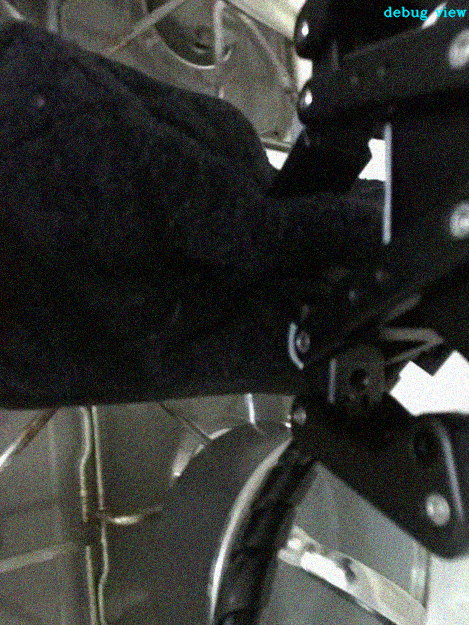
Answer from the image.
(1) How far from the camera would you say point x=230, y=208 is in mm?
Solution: 143 millimetres.
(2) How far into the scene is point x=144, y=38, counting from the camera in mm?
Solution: 377 millimetres.
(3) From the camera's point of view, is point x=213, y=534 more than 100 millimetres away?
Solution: Yep.
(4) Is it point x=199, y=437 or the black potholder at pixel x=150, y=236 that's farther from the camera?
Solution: Point x=199, y=437.
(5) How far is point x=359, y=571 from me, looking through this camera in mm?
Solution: 223 millimetres.
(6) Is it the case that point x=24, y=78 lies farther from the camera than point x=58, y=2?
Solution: Nope.
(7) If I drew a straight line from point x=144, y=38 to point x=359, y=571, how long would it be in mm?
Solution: 389 millimetres.
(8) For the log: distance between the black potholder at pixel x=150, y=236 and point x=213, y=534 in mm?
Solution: 166 millimetres.
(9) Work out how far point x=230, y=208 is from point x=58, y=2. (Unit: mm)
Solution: 290 millimetres.
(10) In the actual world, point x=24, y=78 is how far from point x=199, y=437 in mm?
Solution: 291 millimetres.
